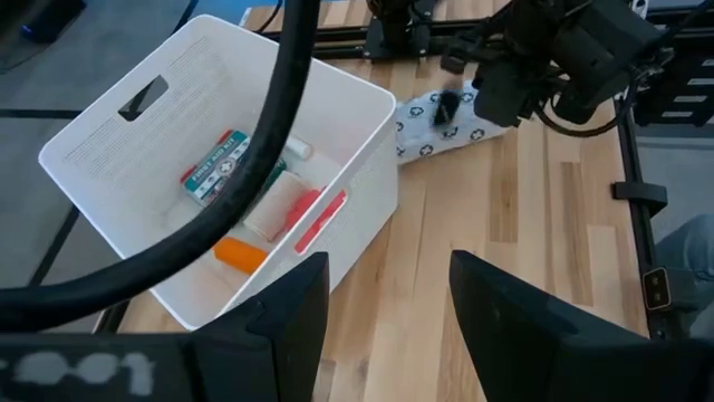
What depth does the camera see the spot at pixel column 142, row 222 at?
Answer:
Approx. 55.5 cm
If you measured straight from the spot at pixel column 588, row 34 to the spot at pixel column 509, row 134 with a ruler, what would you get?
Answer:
Approx. 28.1 cm
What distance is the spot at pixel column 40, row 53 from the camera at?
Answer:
Approx. 269.3 cm
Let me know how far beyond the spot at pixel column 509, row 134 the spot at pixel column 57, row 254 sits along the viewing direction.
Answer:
Approx. 118.5 cm
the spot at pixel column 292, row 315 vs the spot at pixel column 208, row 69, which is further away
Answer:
The spot at pixel column 208, row 69
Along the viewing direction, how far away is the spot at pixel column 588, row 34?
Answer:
Approx. 30.7 cm
